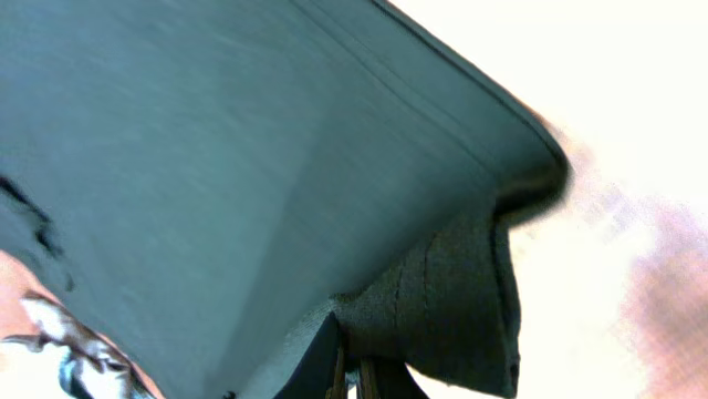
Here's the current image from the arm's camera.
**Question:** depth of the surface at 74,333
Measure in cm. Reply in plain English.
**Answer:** Measured from the camera, the surface at 74,333 is 60.2 centimeters away.

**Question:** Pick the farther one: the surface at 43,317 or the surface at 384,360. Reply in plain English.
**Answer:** Of the two, the surface at 43,317 and the surface at 384,360, the farther is the surface at 43,317.

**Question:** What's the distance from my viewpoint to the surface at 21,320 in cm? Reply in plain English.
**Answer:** From where the picture was taken, the surface at 21,320 is about 63.1 centimeters away.

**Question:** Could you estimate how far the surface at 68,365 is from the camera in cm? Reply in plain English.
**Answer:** The camera's distance to the surface at 68,365 comes out to 56.8 centimeters.

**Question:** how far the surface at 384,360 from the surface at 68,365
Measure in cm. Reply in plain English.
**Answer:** In the real scene, the surface at 384,360 and the surface at 68,365 are separated by 72.0 centimeters, point to point.

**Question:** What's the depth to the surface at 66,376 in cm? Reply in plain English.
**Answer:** Seen from the camera, the surface at 66,376 lies at a depth of 56.2 centimeters.

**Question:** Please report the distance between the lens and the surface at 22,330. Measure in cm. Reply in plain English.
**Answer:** The surface at 22,330 lies at roughly 62.8 centimeters from the camera.

